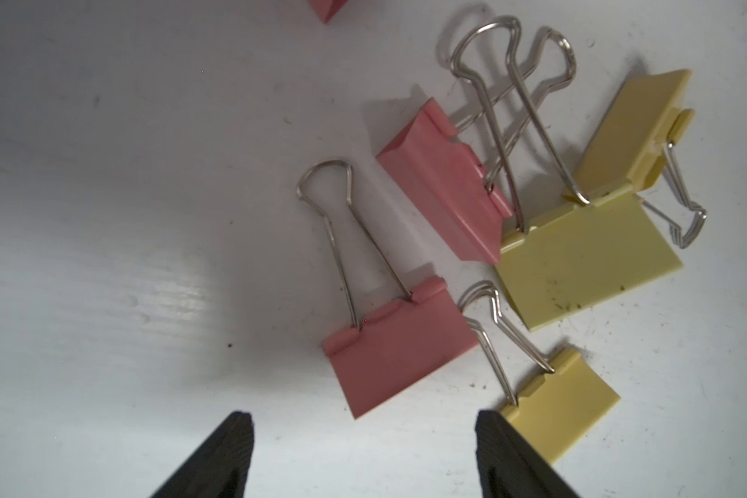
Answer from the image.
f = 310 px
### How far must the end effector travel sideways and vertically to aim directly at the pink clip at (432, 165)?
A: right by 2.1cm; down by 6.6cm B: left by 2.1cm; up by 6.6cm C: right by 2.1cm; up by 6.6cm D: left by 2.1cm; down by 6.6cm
C

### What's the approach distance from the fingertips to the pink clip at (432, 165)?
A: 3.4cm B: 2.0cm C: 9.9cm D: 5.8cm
A

